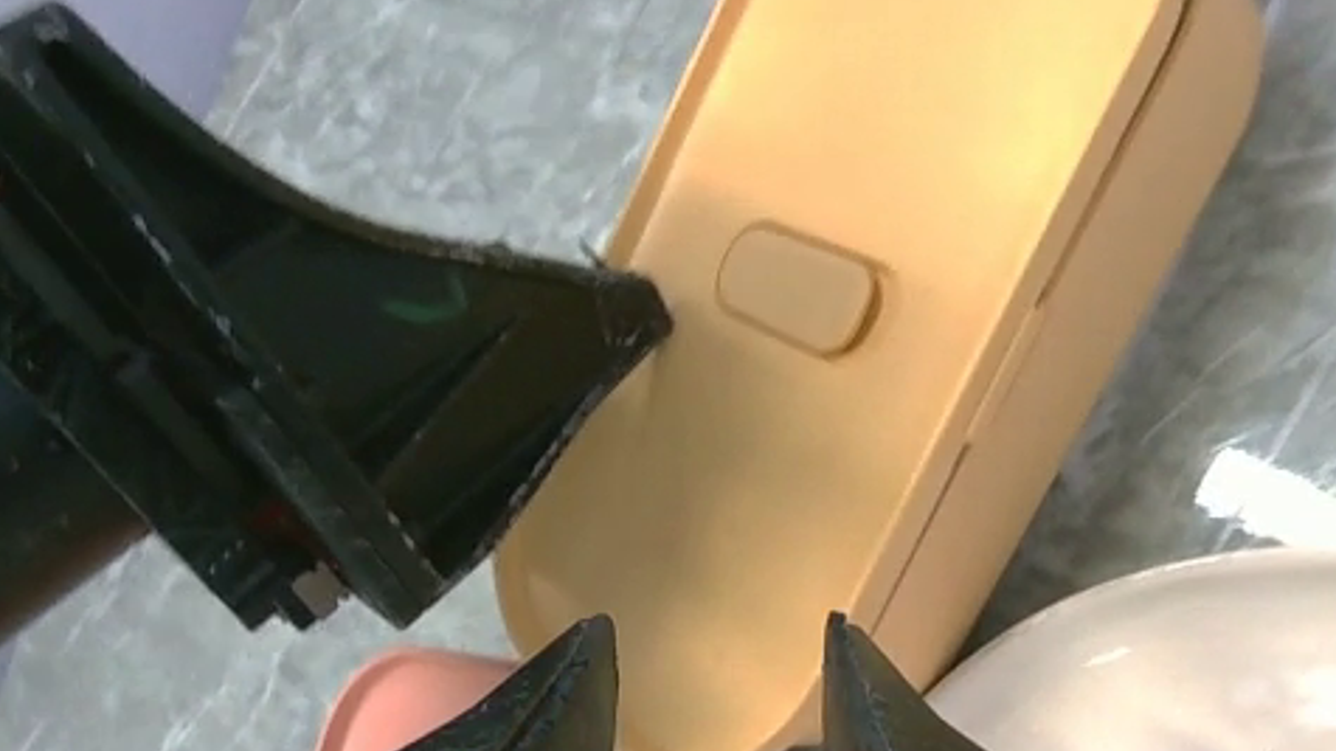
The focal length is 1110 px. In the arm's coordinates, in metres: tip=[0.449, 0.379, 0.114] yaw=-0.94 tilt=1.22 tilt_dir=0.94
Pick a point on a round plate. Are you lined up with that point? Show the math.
Round plate: pixel (1258, 687)
Spot straight below the gripper: (1010, 686)
Error right in the image ≈ 0.044 m
Error up in the image ≈ -0.002 m
Image right, in the arm's axes = (cos(yaw), sin(yaw)) = (cos(-0.94), sin(-0.94)) = (0.590, -0.808)
Image up, in the arm's axes = (-sin(yaw), cos(yaw)) = (0.808, 0.590)
Move = error right × image right + error up × image up = 0.044 × (0.590, -0.808) + (-0.002) × (0.808, 0.590) = (0.024, -0.037) m
Goal = tip + move = (0.449, 0.379) + (0.024, -0.037) = (0.473, 0.342) m
Length of the move = √(0.024² + (-0.037)²) = 0.044 m
Lined up (within 0.02 m)? 0.044 ≥ 0.02, so no
